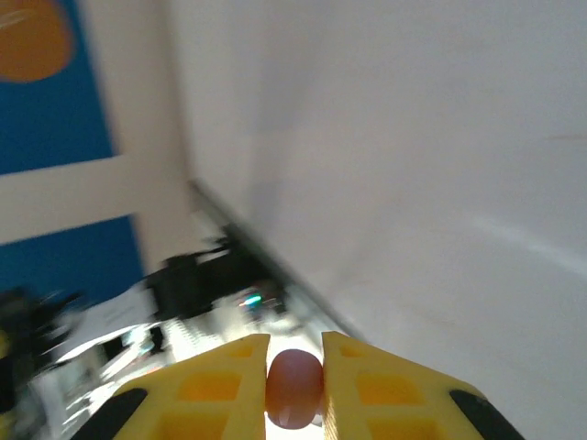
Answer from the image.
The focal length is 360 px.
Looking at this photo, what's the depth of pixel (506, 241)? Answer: 193 mm
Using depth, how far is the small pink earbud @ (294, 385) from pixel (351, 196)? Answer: 235 mm
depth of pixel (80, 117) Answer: 634 mm
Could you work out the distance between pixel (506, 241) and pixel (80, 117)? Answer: 689 mm
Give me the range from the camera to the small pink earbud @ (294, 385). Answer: 79 mm
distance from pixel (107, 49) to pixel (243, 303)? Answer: 496 mm
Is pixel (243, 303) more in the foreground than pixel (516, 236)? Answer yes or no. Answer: no
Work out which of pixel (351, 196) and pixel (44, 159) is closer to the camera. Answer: pixel (351, 196)
